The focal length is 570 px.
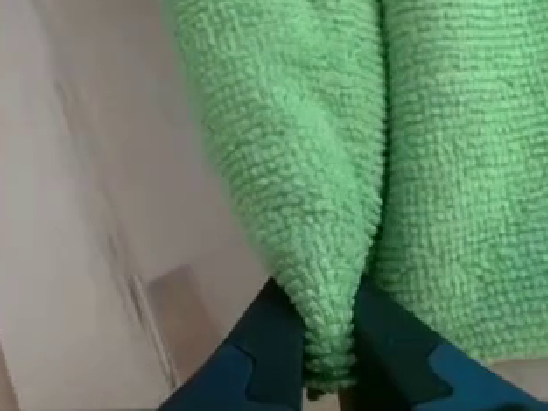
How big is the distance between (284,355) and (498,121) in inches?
2.71

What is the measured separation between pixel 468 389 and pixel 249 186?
0.169ft

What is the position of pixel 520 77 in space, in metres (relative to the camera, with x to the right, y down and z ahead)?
(0.049, -0.026, 0.115)

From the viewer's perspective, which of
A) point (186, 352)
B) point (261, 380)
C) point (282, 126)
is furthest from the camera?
point (186, 352)

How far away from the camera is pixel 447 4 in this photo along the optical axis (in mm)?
112

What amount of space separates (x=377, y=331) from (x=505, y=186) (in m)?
0.05

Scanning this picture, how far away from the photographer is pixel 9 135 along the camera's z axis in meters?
0.16

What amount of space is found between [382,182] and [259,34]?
3.7 centimetres

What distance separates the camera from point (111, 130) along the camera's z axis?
0.15m

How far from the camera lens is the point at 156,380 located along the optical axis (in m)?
0.14

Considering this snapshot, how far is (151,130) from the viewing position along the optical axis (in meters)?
0.14

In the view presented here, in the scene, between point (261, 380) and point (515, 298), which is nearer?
point (261, 380)

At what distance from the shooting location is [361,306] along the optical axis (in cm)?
8.8

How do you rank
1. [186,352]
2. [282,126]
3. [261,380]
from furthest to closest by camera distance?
[186,352] → [282,126] → [261,380]

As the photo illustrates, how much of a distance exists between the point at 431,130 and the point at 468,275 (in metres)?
0.03

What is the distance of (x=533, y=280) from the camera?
0.11 metres

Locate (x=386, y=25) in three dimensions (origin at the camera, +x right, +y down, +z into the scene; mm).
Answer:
(23, -37, 117)

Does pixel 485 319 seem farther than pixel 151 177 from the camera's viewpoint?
No

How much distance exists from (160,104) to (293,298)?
7.6 centimetres

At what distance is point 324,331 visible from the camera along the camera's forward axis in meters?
0.09

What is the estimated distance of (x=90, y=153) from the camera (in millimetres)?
150

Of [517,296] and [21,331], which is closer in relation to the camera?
[517,296]

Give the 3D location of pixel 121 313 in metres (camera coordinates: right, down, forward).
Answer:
(-0.039, 0.027, 0.143)
